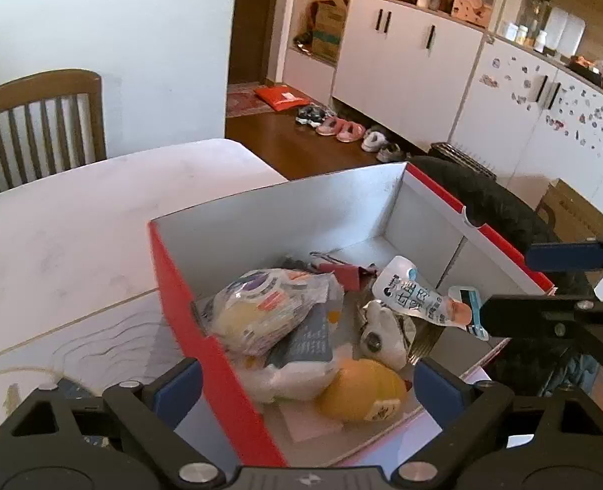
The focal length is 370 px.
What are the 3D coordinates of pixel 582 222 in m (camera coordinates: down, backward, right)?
(-0.123, -1.275, 1.204)

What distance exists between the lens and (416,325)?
1.028 feet

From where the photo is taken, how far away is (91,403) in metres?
0.079

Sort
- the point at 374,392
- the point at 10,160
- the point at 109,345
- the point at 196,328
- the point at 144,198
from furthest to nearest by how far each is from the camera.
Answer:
the point at 10,160, the point at 144,198, the point at 109,345, the point at 374,392, the point at 196,328

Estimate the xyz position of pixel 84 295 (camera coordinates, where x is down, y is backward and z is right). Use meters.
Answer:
(0.048, -0.335, -0.224)

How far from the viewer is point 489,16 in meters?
1.473

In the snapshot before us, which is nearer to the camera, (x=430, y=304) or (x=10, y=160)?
(x=430, y=304)

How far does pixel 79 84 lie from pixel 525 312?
111.3cm

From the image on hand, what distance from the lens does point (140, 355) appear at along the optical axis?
299 millimetres

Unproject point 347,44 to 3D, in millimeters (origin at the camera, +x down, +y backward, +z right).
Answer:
(-1366, -2259, 304)

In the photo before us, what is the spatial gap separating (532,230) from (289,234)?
385 mm

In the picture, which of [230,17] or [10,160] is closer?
[10,160]

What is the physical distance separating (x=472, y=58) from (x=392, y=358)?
1.876 m

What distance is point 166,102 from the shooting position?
45.50 inches

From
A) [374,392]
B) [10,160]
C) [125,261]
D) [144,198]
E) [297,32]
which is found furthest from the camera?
[297,32]

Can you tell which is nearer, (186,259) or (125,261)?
(186,259)

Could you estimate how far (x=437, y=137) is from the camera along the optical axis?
1963mm

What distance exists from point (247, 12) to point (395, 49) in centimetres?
132.7

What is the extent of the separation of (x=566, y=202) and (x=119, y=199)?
1654mm

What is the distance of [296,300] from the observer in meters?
0.273

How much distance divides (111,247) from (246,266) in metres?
0.168

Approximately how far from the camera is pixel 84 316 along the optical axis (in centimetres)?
31.7

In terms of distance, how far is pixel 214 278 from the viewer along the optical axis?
346 millimetres
